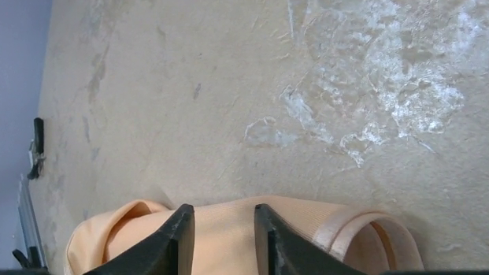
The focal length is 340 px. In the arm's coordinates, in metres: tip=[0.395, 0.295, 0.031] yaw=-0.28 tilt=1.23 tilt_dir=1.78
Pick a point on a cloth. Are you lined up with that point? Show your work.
Cloth: pixel (362, 236)
Going straight down, the gripper lands at: (249, 209)
Gap right in the picture ≈ 0.059 m
Gap up in the picture ≈ -0.008 m
Picture right, in the arm's axes = (cos(yaw), sin(yaw)) = (cos(-0.28), sin(-0.28)) = (0.961, -0.276)
Picture up, in the arm's axes = (-sin(yaw), cos(yaw)) = (0.276, 0.961)
Move = gap right * picture right + gap up * picture up = 0.059 * (0.961, -0.276) + (-0.008) * (0.276, 0.961) = (0.054, -0.024) m
New position = tip + move = (0.395, 0.295) + (0.054, -0.024) = (0.449, 0.271) m
Distance to move = sqrt(0.054^2 + (-0.024)^2) = 0.059 m
Lined up (within 0.02 m)? 0.059 >= 0.02, so no
